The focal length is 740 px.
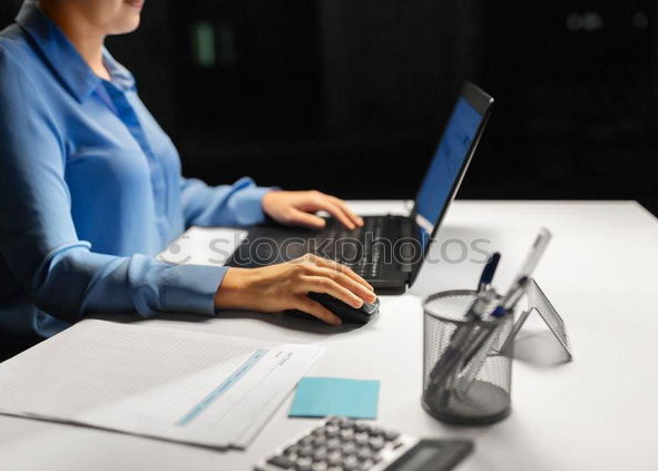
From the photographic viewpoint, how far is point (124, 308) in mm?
1036

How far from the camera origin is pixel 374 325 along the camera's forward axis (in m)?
1.01

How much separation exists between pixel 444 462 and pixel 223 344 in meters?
0.38

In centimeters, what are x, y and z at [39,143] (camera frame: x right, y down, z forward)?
(-44, -14, 113)

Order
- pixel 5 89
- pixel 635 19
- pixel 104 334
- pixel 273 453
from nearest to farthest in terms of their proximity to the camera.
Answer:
pixel 273 453, pixel 104 334, pixel 5 89, pixel 635 19

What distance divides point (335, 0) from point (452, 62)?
575 mm

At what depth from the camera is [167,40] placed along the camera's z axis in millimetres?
3105

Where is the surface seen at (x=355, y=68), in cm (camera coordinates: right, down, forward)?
(12, -74, 332)

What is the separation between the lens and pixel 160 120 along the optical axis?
10.5ft

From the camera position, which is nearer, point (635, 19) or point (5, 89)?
point (5, 89)

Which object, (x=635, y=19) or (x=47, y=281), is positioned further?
(x=635, y=19)

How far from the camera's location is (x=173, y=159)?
5.02 ft

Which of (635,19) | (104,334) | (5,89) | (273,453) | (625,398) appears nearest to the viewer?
(273,453)

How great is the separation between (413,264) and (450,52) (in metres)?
2.21

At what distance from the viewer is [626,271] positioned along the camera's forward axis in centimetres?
122

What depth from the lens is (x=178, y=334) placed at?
96cm

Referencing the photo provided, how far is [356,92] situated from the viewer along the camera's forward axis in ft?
10.9

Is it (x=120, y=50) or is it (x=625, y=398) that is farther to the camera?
(x=120, y=50)

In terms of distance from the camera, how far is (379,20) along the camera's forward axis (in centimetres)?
326

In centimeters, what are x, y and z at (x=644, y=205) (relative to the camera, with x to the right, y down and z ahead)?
(133, -13, 313)

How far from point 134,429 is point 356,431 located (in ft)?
0.74

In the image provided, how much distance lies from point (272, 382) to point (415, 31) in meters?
2.67

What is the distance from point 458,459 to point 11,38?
102 centimetres
